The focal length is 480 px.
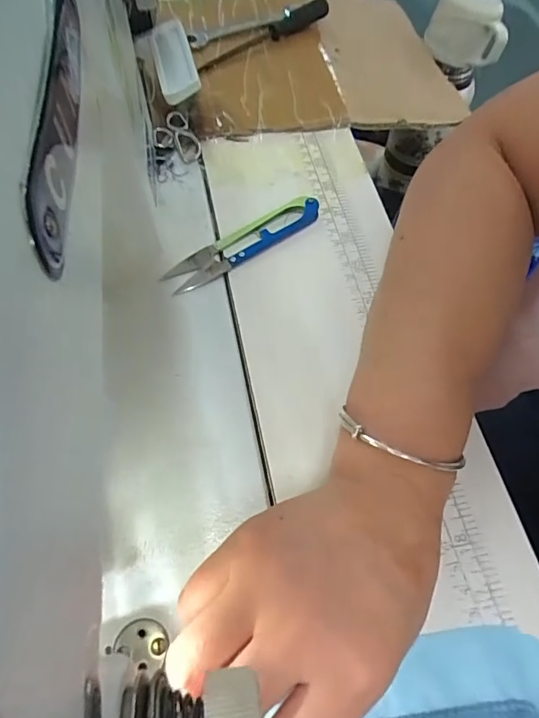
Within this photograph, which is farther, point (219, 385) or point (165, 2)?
point (165, 2)

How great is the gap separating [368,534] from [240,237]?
0.703 feet

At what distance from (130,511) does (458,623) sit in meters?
0.169

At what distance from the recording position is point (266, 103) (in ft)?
1.307

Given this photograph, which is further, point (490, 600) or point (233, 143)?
point (233, 143)

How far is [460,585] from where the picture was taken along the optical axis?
0.761ft

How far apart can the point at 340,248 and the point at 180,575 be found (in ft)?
0.742

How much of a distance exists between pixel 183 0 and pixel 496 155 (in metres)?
0.358

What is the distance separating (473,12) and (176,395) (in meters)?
0.472

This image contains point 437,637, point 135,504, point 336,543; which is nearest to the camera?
point 336,543

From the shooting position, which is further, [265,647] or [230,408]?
[230,408]

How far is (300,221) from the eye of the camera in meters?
0.329

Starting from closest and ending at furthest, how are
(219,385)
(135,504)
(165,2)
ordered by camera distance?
(135,504) < (219,385) < (165,2)

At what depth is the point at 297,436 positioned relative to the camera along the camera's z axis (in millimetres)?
268

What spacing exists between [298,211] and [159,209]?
0.322 ft

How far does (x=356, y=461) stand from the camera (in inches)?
8.64

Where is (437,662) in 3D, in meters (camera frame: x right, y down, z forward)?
(0.076, 0.137, 0.215)

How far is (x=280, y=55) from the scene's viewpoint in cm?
43.7

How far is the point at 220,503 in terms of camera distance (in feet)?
0.827

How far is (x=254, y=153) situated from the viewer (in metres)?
0.372

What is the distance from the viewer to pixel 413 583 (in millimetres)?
185

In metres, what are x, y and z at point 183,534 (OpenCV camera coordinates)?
(-0.044, 0.090, 0.243)

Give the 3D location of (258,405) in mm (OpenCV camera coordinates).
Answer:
(-7, 27, 276)
